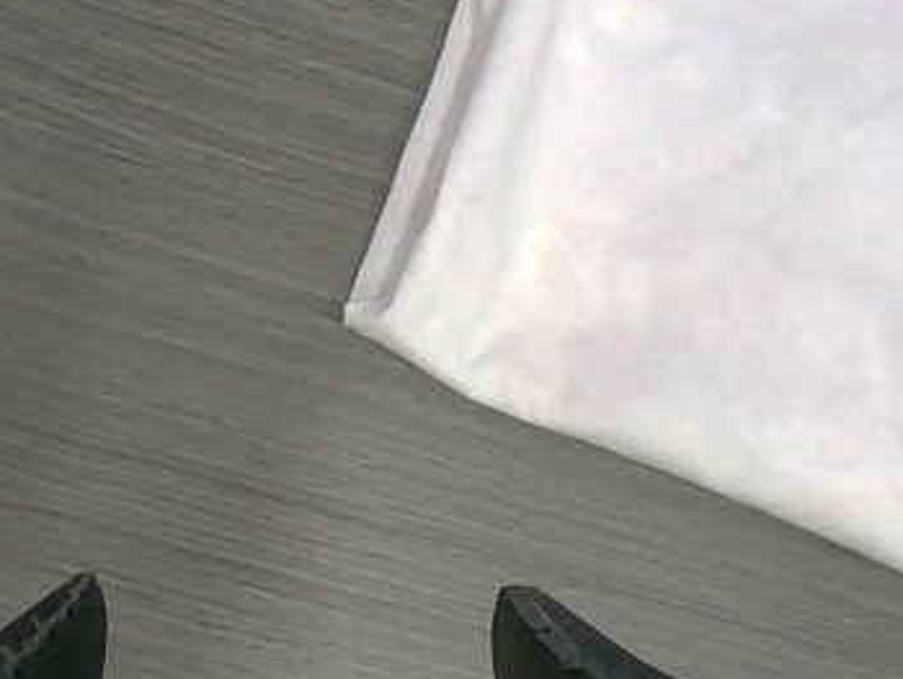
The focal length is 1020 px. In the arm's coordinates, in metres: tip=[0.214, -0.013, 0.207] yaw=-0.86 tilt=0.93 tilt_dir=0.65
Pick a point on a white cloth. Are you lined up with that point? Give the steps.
White cloth: at (754, 212)
Where the gripper would land if lowered straight down: (264, 565)
Offset right in the image ≈ 0.168 m
Offset up in the image ≈ 0.120 m
Image right, in the arm's axes = (cos(yaw), sin(yaw)) = (cos(-0.86), sin(-0.86)) = (0.652, -0.758)
Image up, in the arm's axes = (-sin(yaw), cos(yaw)) = (0.758, 0.652)
Move = offset right × image right + offset up × image up = 0.168 × (0.652, -0.758) + 0.120 × (0.758, 0.652) = (0.200, -0.049) m
Target = tip + move = (0.214, -0.013) + (0.200, -0.049) = (0.414, -0.062) m
Distance to move = √(0.200² + (-0.049)²) = 0.206 m
Lined up (within 0.02 m)? 0.206 ≥ 0.02, so no
